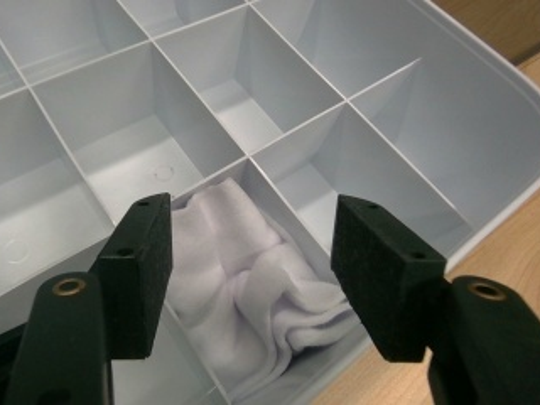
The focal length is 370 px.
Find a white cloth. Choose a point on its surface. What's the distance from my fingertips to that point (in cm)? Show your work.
Where the fingertips would meet: pixel (249, 227), depth: about 11.4 cm
White cloth: pixel (259, 311), depth: about 20.2 cm
Ahead = object depth - fingertip depth = 20.2 - 11.4 = 8.8 cm
Right of the fingertips: about 1.3 cm
Down from the fingertips: about 5.2 cm
Total distance = sqrt(ahead^2 + right^2 + down^2) = sqrt(8.8^2 + 1.3^2 + 5.2^2) = 10.3 cm
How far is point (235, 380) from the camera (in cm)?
20.7
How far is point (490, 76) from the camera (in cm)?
23.6
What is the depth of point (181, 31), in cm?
25.6
